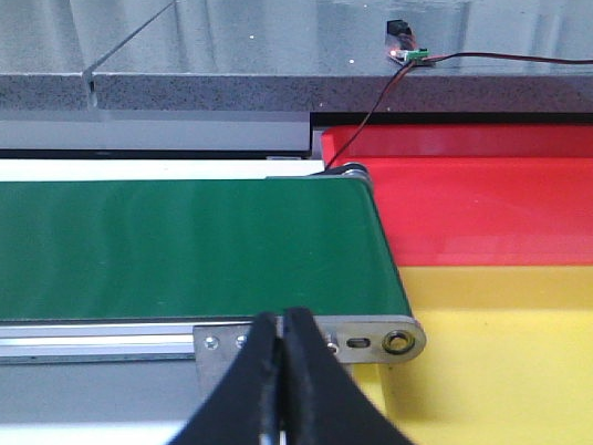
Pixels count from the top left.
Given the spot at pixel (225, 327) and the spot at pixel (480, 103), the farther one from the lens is the spot at pixel (480, 103).
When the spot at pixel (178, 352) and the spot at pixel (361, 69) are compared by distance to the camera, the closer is the spot at pixel (178, 352).
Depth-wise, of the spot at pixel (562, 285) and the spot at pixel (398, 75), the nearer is the spot at pixel (562, 285).
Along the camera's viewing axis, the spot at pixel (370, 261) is 12.4 in out.
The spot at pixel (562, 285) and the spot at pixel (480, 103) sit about 9.3 in from each other.
